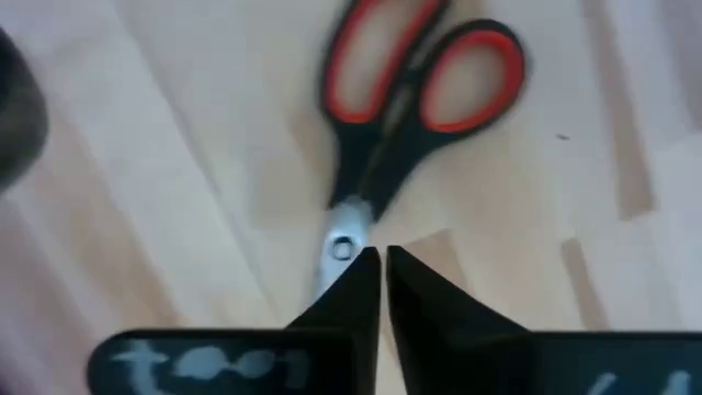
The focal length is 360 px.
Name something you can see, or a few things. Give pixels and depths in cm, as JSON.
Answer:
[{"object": "scissors", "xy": [411, 104], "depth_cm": 14.5}]

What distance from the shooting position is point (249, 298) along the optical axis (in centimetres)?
16.9

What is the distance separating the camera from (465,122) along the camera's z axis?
14.6cm

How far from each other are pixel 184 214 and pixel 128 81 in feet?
0.197

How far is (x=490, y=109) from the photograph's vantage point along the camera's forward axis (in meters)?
0.145

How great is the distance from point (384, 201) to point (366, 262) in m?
0.066

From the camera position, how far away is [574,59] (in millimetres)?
140

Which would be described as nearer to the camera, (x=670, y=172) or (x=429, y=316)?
(x=429, y=316)

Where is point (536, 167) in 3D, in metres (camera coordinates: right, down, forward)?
(0.078, -0.015, 0.150)

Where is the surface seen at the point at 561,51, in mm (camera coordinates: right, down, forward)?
(82, -59, 139)

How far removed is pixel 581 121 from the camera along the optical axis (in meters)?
0.145

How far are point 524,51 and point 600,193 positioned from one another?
0.227 ft

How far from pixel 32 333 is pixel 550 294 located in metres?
0.254

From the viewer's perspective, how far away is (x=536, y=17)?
0.448 ft

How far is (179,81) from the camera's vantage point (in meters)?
0.146

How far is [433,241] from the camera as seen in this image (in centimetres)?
15.9

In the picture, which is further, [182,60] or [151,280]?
[151,280]

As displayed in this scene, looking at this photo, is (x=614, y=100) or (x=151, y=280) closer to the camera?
(x=614, y=100)
